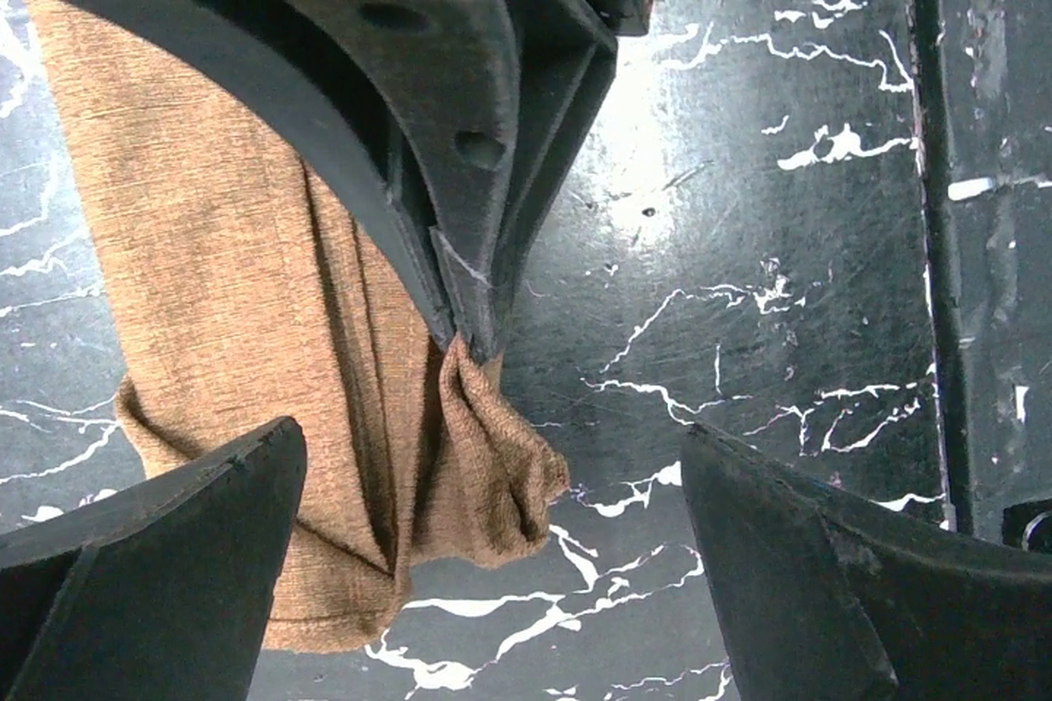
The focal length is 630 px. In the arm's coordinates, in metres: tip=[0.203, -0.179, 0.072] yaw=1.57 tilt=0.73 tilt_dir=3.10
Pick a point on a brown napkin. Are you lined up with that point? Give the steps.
Brown napkin: at (230, 292)
Where the gripper would land if it went straight down: (490, 426)
Gap right in the picture ≈ -0.077 m
Gap up in the picture ≈ 0.030 m
Picture right, in the arm's axes = (cos(yaw), sin(yaw)) = (cos(1.57), sin(1.57)) = (0.001, 1.000)
Picture up, in the arm's axes = (-sin(yaw), cos(yaw)) = (-1.000, 0.001)
Move = gap right * picture right + gap up * picture up = -0.077 * (0.001, 1.000) + 0.030 * (-1.000, 0.001) = (-0.030, -0.077) m
Target = tip + move = (0.203, -0.179) + (-0.030, -0.077) = (0.173, -0.256) m
Distance to move = sqrt((-0.030)^2 + (-0.077)^2) = 0.083 m
Lined up (within 0.02 m)? 0.083 >= 0.02, so no
